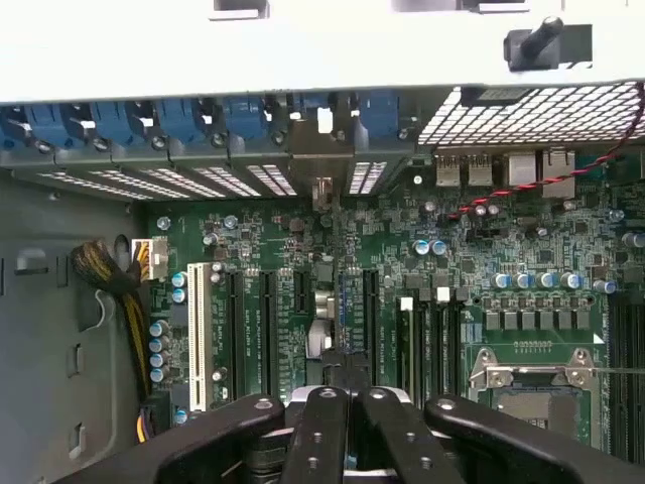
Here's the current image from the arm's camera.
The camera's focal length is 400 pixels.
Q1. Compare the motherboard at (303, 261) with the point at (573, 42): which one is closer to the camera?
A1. point at (573, 42)

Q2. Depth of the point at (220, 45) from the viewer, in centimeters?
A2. 9.0

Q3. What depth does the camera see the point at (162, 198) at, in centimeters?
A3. 23.1

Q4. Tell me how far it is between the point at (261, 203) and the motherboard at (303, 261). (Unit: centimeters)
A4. 4.4

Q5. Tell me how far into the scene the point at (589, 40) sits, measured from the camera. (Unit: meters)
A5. 0.088

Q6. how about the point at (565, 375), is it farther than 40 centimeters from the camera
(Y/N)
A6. N

